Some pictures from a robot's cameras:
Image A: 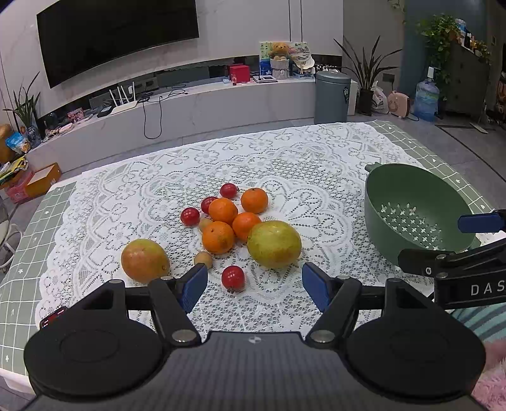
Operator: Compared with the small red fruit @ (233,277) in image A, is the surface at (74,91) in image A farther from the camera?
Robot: Yes
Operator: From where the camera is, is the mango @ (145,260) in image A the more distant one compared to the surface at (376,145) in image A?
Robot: No
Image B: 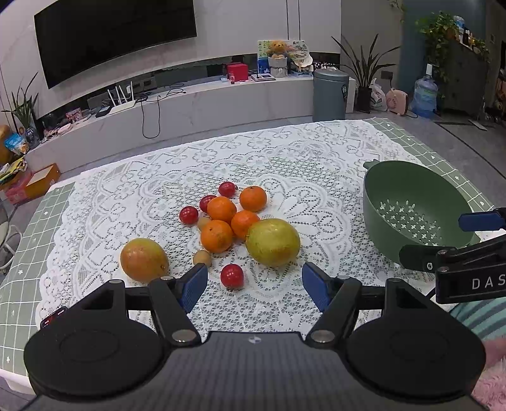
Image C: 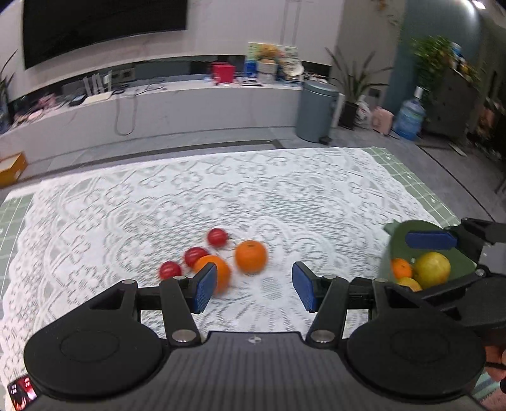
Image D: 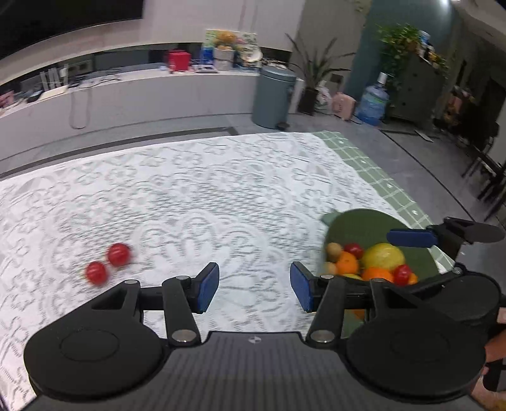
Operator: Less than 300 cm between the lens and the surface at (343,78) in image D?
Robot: Yes
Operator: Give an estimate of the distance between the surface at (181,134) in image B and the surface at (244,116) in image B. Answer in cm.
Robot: About 46.9 cm, straight-line.
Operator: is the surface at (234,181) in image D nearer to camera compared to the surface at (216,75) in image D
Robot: Yes
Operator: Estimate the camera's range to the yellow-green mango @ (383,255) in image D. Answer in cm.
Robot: It's roughly 29.3 cm from the lens.
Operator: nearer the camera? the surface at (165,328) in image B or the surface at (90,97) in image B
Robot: Going with the surface at (165,328) in image B.
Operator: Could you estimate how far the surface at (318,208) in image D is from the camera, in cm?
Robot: The depth is 42.2 cm.
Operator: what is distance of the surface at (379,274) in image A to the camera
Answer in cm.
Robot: About 29.5 cm from the camera.
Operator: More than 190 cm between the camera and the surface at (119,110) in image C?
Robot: No
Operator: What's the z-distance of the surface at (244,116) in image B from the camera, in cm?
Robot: Around 160.3 cm.
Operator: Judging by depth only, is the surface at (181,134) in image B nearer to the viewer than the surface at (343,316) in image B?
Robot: No
